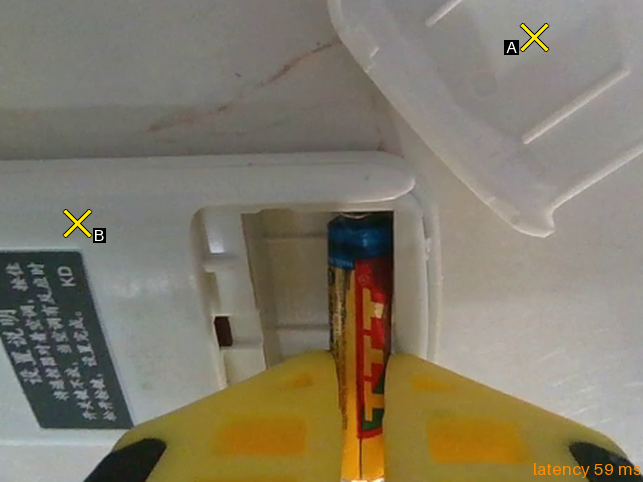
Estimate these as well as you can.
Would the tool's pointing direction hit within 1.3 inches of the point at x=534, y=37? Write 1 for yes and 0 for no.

0

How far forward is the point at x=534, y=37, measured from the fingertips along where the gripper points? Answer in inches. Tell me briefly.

0.4 inches or so.

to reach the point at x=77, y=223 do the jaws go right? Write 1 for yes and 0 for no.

0

